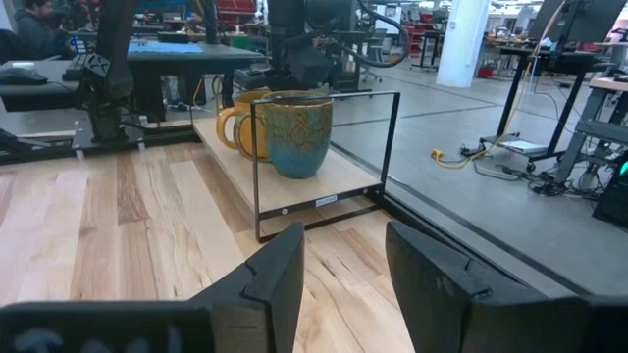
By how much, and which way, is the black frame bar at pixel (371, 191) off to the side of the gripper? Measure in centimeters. right 7.4 centimeters
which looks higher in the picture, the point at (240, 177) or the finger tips the point at (240, 177)
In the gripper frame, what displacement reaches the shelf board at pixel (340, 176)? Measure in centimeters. right 2.9 centimeters / down 11.8 centimeters / forward 37.2 centimeters
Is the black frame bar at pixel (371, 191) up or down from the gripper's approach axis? down
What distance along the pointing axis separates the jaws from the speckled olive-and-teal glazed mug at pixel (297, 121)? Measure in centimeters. 32.3 centimeters
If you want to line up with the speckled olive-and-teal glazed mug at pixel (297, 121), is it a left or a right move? left
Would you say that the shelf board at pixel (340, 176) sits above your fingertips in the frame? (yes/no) yes
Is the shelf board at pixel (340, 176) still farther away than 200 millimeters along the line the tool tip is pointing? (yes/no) yes
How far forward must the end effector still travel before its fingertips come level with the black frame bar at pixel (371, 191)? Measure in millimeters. 349 millimeters
